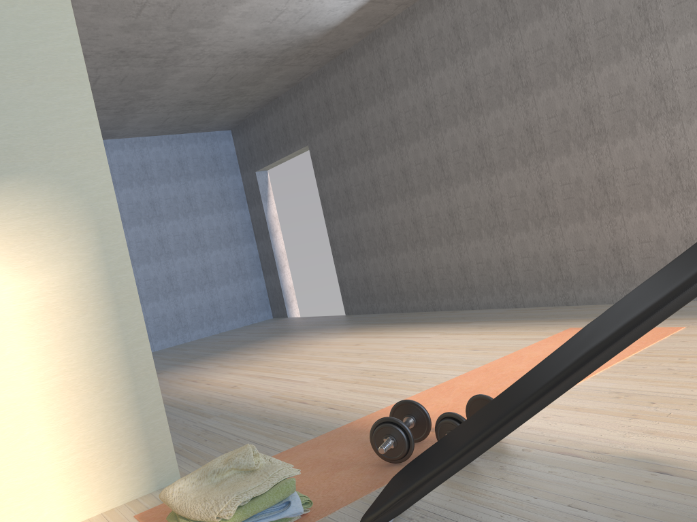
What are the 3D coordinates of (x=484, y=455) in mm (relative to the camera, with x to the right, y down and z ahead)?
(482, 686, 2132)

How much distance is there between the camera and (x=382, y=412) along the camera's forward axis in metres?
2.91

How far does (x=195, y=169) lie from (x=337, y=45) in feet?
10.4

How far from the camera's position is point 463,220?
5334mm

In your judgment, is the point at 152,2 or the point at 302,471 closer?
the point at 302,471

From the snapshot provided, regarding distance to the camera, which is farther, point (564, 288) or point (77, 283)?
point (564, 288)

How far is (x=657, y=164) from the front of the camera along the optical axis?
388 cm

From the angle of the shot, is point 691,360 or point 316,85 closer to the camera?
point 691,360

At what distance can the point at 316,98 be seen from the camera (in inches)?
267

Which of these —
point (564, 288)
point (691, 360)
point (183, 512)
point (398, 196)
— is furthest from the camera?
point (398, 196)

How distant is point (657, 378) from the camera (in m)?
2.54

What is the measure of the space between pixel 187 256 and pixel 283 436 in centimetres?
561

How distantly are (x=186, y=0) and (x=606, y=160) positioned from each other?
3.14m

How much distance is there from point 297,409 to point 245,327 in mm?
5109

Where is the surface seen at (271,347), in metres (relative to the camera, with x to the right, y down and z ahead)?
(-0.75, 0.84, 5.85)

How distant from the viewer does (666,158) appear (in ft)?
12.5

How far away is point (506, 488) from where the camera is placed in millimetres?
1842

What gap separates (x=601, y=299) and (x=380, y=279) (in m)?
2.56

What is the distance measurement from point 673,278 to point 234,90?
20.0ft

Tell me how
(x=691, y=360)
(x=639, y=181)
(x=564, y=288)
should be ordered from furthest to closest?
(x=564, y=288)
(x=639, y=181)
(x=691, y=360)

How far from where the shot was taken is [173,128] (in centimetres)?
783

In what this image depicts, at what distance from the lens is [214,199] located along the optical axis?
839 cm

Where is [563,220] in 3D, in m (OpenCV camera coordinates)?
(1.61, -0.30, 4.51)
